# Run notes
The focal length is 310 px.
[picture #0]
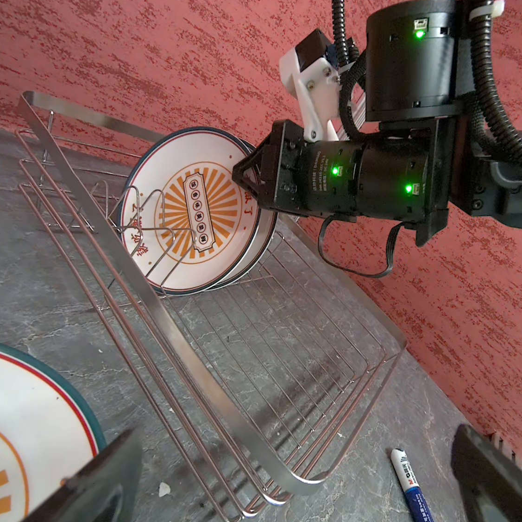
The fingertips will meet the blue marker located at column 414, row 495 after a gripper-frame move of 14.0 cm to the right, 29.8 cm down and 15.0 cm forward.
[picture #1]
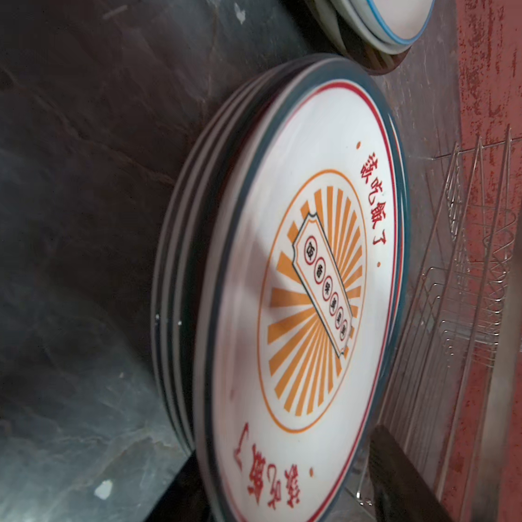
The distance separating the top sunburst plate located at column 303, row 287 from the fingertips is 6.2 cm.
